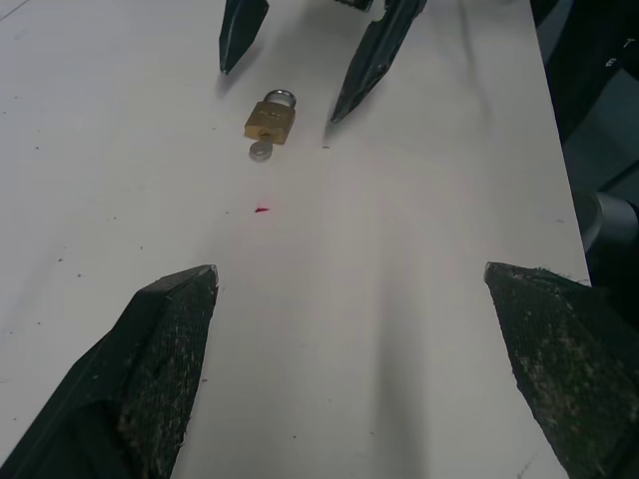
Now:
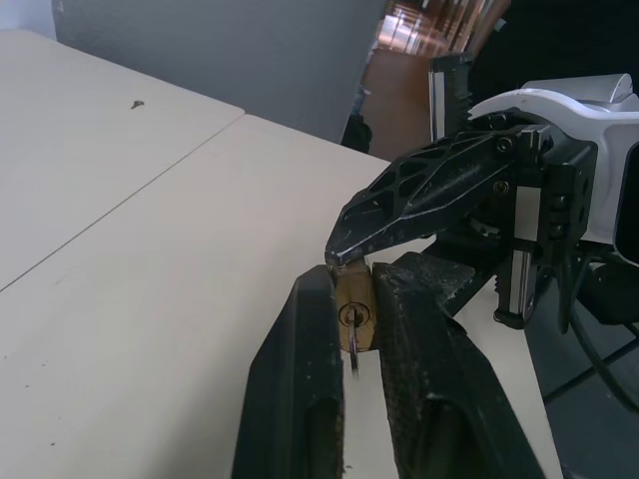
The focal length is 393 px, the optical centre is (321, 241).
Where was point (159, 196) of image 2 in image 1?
out of view
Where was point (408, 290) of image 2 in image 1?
on the gripper
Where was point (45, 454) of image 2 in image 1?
[18, 159]
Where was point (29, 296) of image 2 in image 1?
out of view
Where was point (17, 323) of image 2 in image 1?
out of view
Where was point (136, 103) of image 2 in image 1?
out of view
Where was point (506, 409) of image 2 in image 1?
on the gripper
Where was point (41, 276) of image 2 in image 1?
out of view
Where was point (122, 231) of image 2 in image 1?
out of view
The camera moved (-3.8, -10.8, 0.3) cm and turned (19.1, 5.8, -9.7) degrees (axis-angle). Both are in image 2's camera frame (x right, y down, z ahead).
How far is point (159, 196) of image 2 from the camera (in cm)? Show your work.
In image 1: out of view, so can't triangulate
Depth by eye ≈ 36.2 cm
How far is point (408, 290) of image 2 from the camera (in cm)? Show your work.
In image 1: it moves with the camera, so can't triangulate
Depth by eye ≈ 8.0 cm
